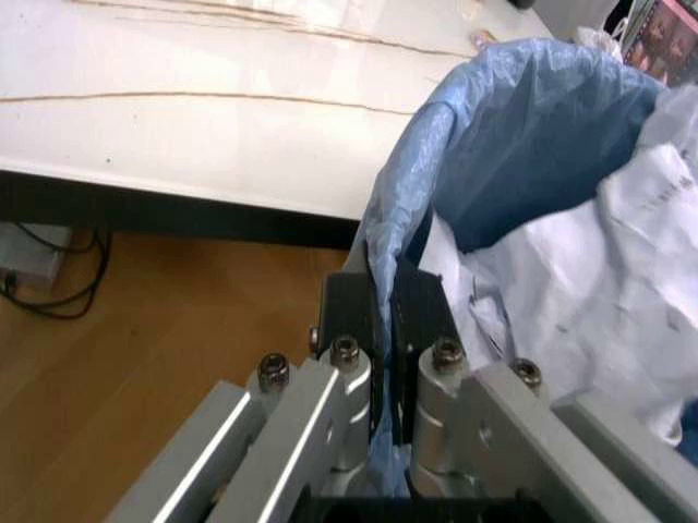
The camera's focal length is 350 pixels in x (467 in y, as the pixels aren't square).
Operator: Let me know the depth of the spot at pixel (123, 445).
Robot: Looks like 30.1in.
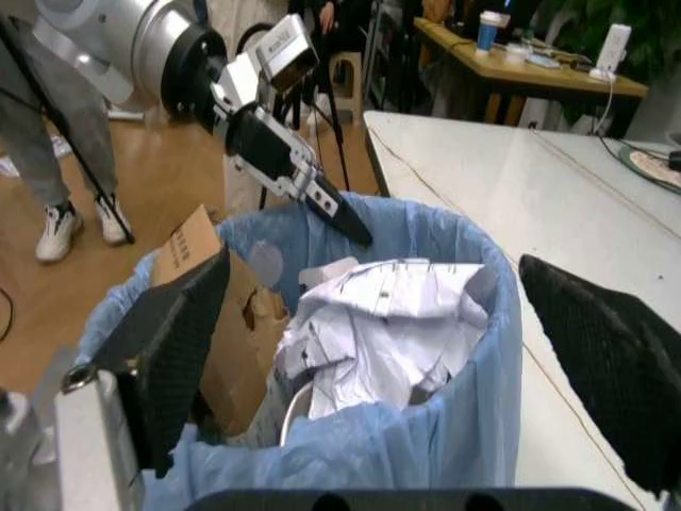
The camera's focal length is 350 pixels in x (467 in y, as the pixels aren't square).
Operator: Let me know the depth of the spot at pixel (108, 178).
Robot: Looks like 60.1in.
